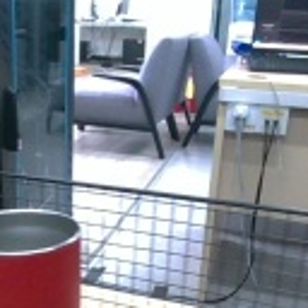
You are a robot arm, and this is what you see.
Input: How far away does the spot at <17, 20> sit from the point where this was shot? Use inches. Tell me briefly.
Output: From the lens, the spot at <17, 20> is about 62.3 inches away.
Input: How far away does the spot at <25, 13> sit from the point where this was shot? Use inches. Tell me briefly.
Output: From the lens, the spot at <25, 13> is about 64.1 inches away.
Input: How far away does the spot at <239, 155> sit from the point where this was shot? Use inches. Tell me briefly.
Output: From the lens, the spot at <239, 155> is about 64.4 inches away.
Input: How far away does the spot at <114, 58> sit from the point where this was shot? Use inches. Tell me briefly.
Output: From the lens, the spot at <114, 58> is about 195.9 inches away.
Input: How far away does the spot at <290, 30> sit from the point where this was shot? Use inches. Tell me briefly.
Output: From the lens, the spot at <290, 30> is about 75.6 inches away.
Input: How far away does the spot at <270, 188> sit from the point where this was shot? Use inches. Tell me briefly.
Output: From the lens, the spot at <270, 188> is about 64.9 inches away.
